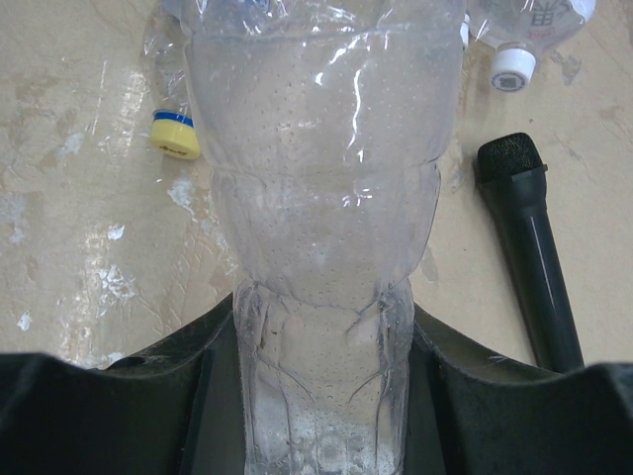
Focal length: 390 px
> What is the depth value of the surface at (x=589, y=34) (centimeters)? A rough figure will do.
38
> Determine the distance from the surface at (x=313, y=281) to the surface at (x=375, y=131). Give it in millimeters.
30
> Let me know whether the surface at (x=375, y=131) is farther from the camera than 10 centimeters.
No.
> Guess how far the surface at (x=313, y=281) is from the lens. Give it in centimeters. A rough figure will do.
7
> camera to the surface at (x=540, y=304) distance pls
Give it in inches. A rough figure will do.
12
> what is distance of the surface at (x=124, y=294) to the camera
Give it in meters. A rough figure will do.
0.24
